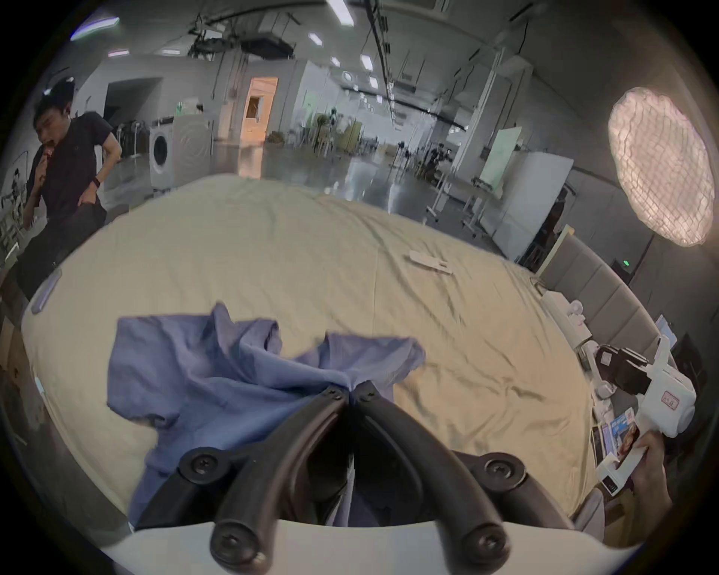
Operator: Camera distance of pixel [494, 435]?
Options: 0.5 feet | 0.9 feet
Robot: 0.9 feet
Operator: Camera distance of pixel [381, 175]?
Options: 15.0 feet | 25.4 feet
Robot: 15.0 feet
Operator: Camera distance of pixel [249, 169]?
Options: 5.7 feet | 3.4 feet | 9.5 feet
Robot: 9.5 feet
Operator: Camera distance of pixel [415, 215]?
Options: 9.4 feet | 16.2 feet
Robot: 9.4 feet
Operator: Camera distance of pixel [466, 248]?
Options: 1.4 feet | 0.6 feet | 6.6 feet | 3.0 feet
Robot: 3.0 feet
